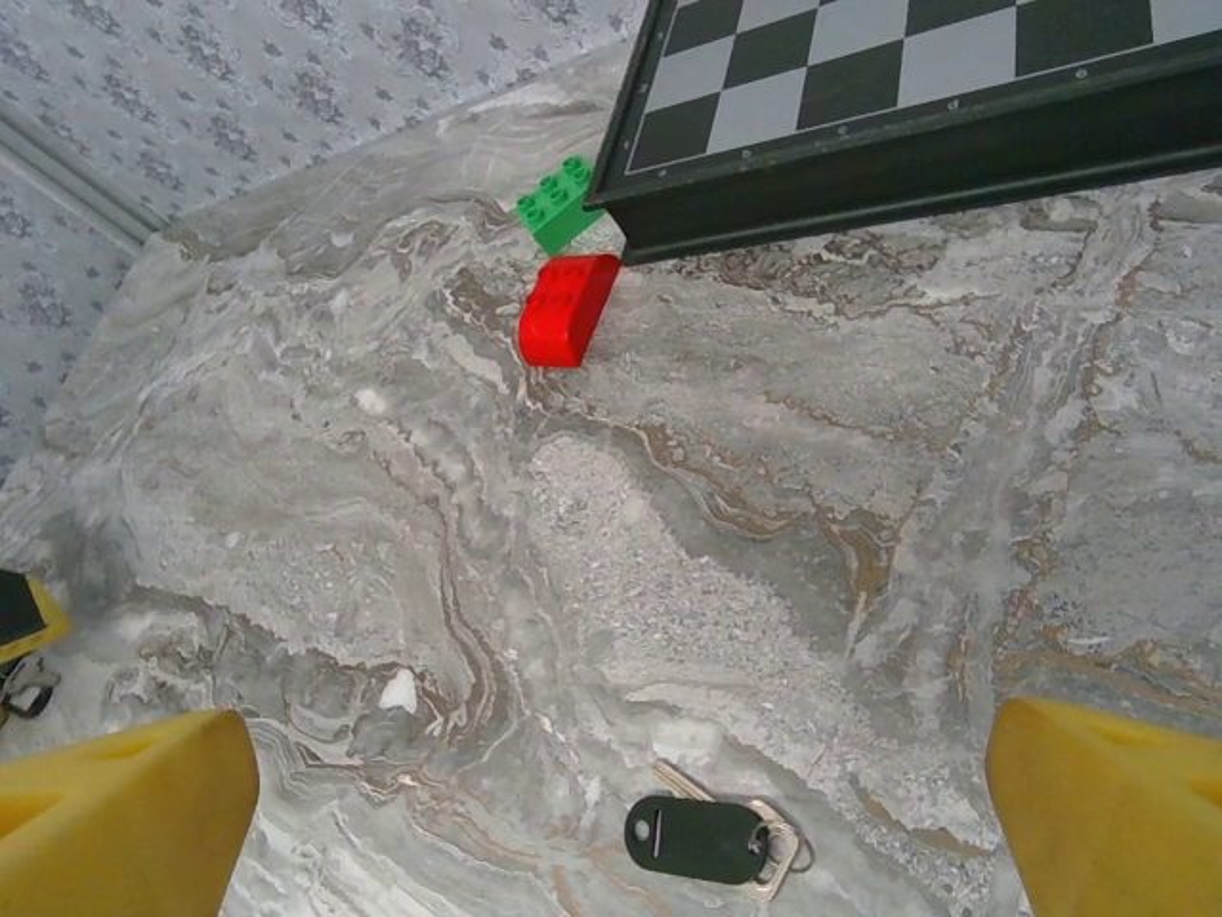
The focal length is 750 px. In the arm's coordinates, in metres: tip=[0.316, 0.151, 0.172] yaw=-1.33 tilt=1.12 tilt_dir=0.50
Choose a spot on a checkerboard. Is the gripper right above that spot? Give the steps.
Checkerboard: at (898, 86)
Where the gripper would land: (888, 863)
Error right in the image ≈ 0.072 m
Error up in the image ≈ 0.256 m
Image right, in the arm's axes = (cos(yaw), sin(yaw)) = (cos(-1.33), sin(-1.33)) = (0.238, -0.971)
Image up, in the arm's axes = (-sin(yaw), cos(yaw)) = (0.971, 0.238)
Move = error right × image right + error up × image up = 0.072 × (0.238, -0.971) + 0.256 × (0.971, 0.238) = (0.266, -0.009) m
Goal = tip + move = (0.316, 0.151) + (0.266, -0.009) = (0.582, 0.142) m
Length of the move = √(0.266² + (-0.009)²) = 0.266 m
Lined up (within 0.02 m)? 0.266 ≥ 0.02, so no
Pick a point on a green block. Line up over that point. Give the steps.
Green block: at (558, 201)
Where the gripper would land: (888, 863)
Error right in the image ≈ -0.095 m
Error up in the image ≈ 0.315 m
Image right, in the arm's axes = (cos(yaw), sin(yaw)) = (cos(-1.33), sin(-1.33)) = (0.238, -0.971)
Image up, in the arm's axes = (-sin(yaw), cos(yaw)) = (0.971, 0.238)
Move = error right × image right + error up × image up = -0.095 × (0.238, -0.971) + 0.315 × (0.971, 0.238) = (0.283, 0.167) m
Goal = tip + move = (0.316, 0.151) + (0.283, 0.167) = (0.599, 0.318) m
Length of the move = √(0.283² + 0.167²) = 0.329 m
Lined up to begin with (within 0.02 m)? 0.329 ≥ 0.02, so no
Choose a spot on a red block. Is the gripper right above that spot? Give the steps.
Red block: at (569, 312)
Where the gripper would land: (888, 863)
Error right in the image ≈ -0.089 m
Error up in the image ≈ 0.233 m
Image right, in the arm's axes = (cos(yaw), sin(yaw)) = (cos(-1.33), sin(-1.33)) = (0.238, -0.971)
Image up, in the arm's axes = (-sin(yaw), cos(yaw)) = (0.971, 0.238)
Move = error right × image right + error up × image up = -0.089 × (0.238, -0.971) + 0.233 × (0.971, 0.238) = (0.205, 0.142) m
Goal = tip + move = (0.316, 0.151) + (0.205, 0.142) = (0.521, 0.293) m
Length of the move = √(0.205² + 0.142²) = 0.249 m
Lined up (within 0.02 m)? 0.249 ≥ 0.02, so no
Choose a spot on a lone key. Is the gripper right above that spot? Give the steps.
Lone key: at (697, 837)
Where the gripper would land: (888, 863)
Error right in the image ≈ -0.054 m
Error up in the image ≈ 0.011 m
Image right, in the arm's axes = (cos(yaw), sin(yaw)) = (cos(-1.33), sin(-1.33)) = (0.238, -0.971)
Image up, in the arm's axes = (-sin(yaw), cos(yaw)) = (0.971, 0.238)
Move = error right × image right + error up × image up = -0.054 × (0.238, -0.971) + 0.011 × (0.971, 0.238) = (-0.002, 0.055) m
Goal = tip + move = (0.316, 0.151) + (-0.002, 0.055) = (0.314, 0.206) m
Length of the move = √((-0.002)² + 0.055²) = 0.055 m
Lined up (within 0.02 m)? 0.055 ≥ 0.02, so no
